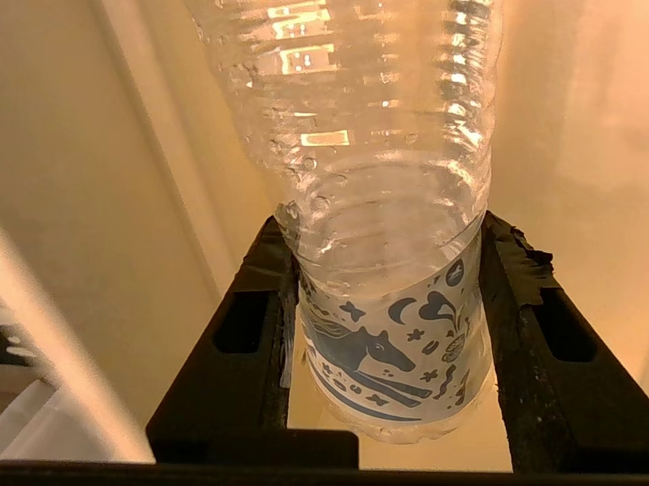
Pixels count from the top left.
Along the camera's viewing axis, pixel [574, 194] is 176 mm out.
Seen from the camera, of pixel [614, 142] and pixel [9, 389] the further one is pixel [9, 389].
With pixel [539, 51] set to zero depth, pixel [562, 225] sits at 33 mm.
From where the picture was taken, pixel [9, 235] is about 123 mm away.
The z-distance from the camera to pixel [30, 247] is 129 mm.
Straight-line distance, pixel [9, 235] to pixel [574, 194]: 199 mm.
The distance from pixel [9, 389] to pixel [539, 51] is 1370 mm.
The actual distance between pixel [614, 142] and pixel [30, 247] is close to 202 mm.
